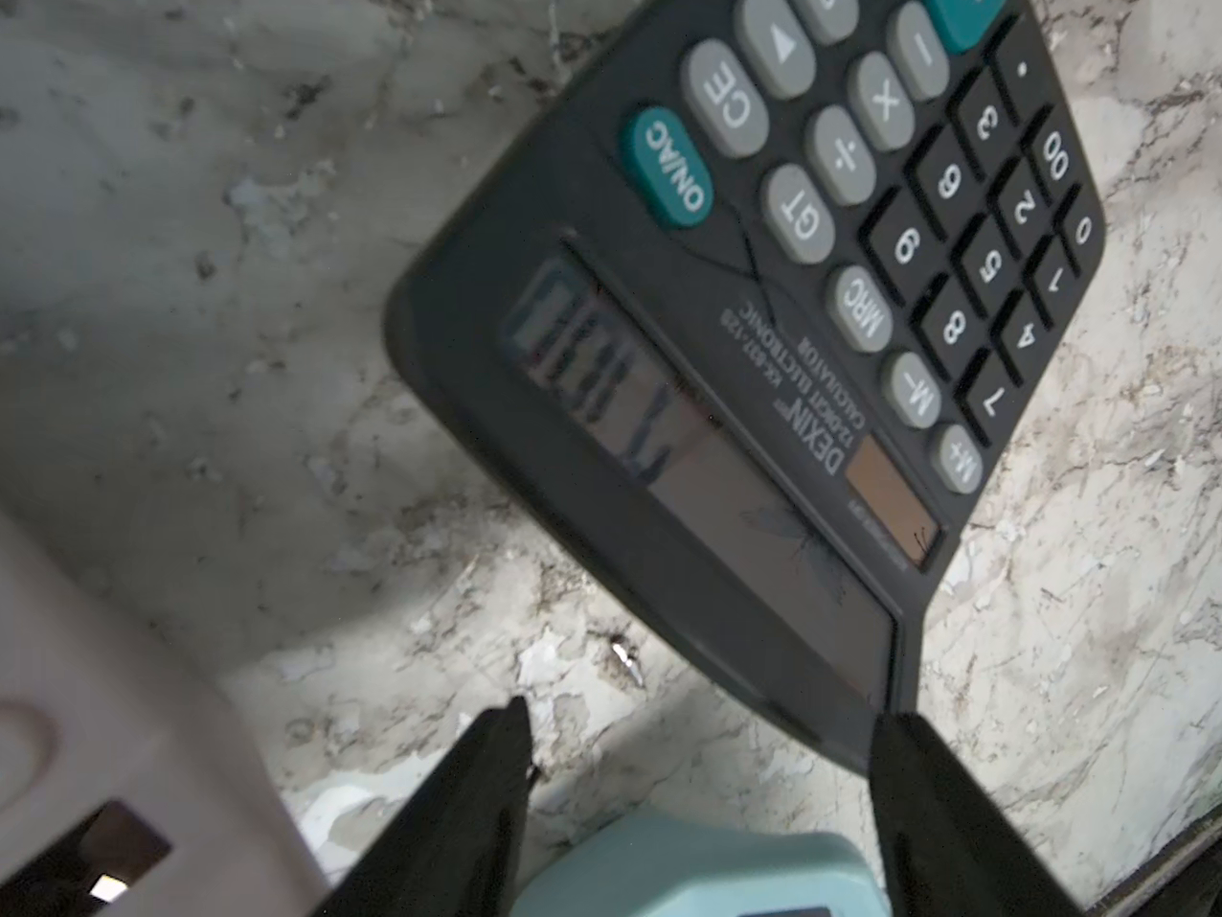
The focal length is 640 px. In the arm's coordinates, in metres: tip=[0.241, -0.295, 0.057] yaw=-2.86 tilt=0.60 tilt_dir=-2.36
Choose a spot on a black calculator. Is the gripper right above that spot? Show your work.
Black calculator: pixel (814, 238)
Spot straight below the gripper: (593, 606)
Error right in the picture ≈ 0.025 m
Error up in the picture ≈ 0.068 m
Picture right, in the arm's axes = (cos(yaw), sin(yaw)) = (cos(-2.86), sin(-2.86)) = (-0.961, -0.278)
Picture up, in the arm's axes = (-sin(yaw), cos(yaw)) = (0.278, -0.961)
Move = error right × picture right + error up × picture up = 0.025 × (-0.961, -0.278) + 0.068 × (0.278, -0.961) = (-0.005, -0.072) m
Goal = tip + move = (0.241, -0.295) + (-0.005, -0.072) = (0.236, -0.367) m
Distance to move = √((-0.005)² + (-0.072)²) = 0.072 m
Lined up (within 0.02 m)? 0.072 ≥ 0.02, so no
